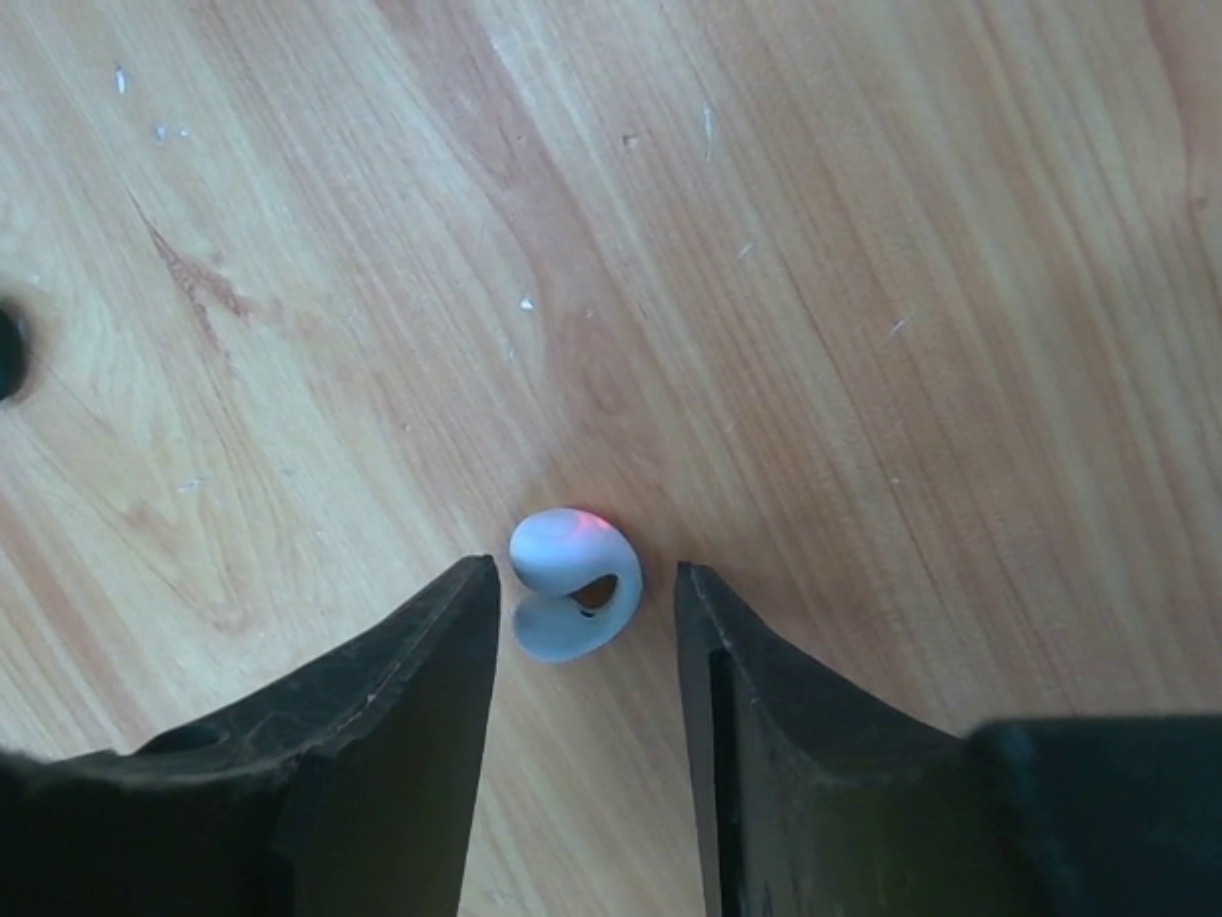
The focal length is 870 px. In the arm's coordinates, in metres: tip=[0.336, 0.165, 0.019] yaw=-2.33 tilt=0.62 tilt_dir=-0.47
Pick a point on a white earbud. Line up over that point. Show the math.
White earbud: pixel (575, 552)
Going straight down, the gripper lands at: (588, 581)
Gap right in the image ≈ -0.002 m
Gap up in the image ≈ 0.006 m
Image right, in the arm's axes = (cos(yaw), sin(yaw)) = (cos(-2.33), sin(-2.33)) = (-0.688, -0.725)
Image up, in the arm's axes = (-sin(yaw), cos(yaw)) = (0.725, -0.688)
Move = gap right · image right + gap up · image up = -0.002 · (-0.688, -0.725) + 0.006 · (0.725, -0.688) = (0.006, -0.003) m
New position = tip + move = (0.336, 0.165) + (0.006, -0.003) = (0.342, 0.162) m
Length of the move = √(0.006² + (-0.003)²) = 0.007 m
Lined up to begin with (within 0.02 m)? 0.007 < 0.02, so yes
